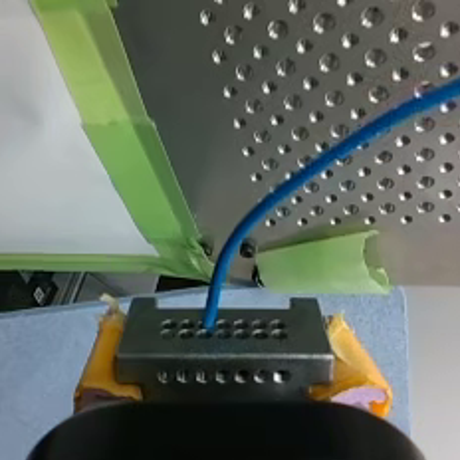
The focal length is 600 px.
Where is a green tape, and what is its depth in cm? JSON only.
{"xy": [328, 264], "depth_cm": 37.1}
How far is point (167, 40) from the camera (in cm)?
28.1
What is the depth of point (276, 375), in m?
0.112
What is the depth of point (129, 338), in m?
0.115
